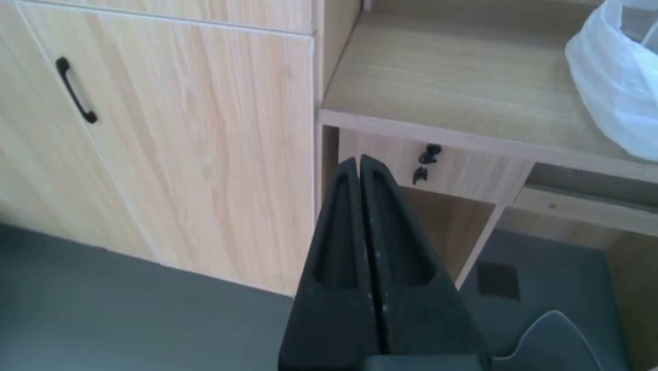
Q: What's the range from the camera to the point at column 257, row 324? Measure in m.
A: 0.854m
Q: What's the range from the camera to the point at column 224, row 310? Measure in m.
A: 0.867m
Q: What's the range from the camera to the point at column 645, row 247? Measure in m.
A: 0.939m
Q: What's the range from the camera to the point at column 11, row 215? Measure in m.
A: 0.882m
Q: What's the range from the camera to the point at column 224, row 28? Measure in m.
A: 0.459m
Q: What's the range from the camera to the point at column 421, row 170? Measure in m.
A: 0.557m
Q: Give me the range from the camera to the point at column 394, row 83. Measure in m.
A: 0.563m
